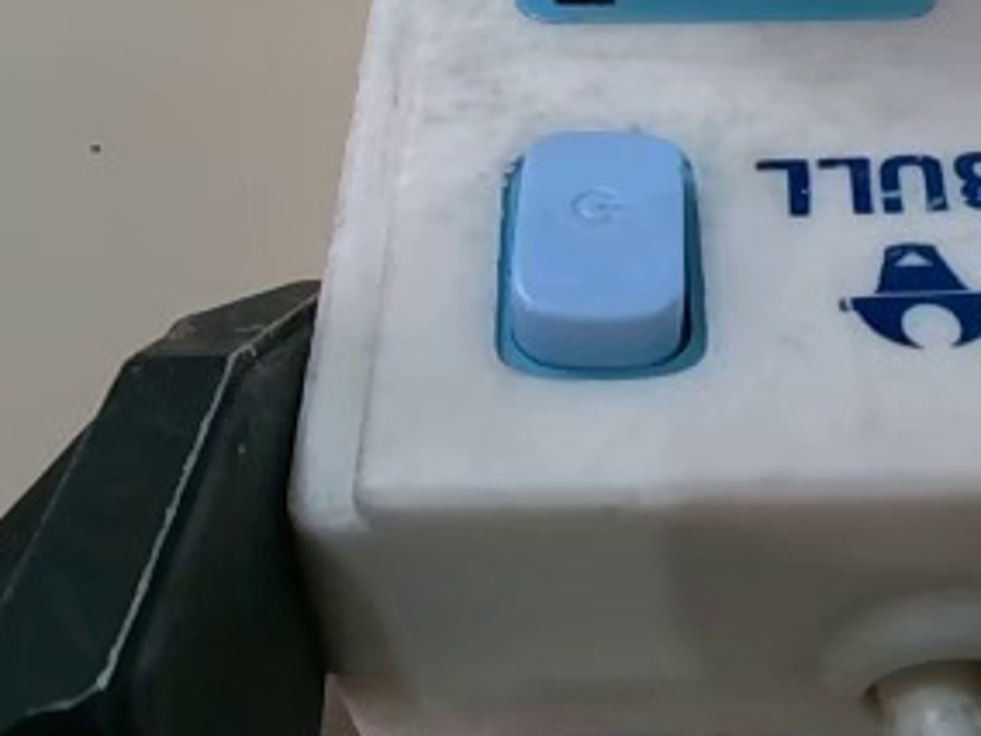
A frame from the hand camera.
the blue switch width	0.4 inches.
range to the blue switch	3.1 inches.
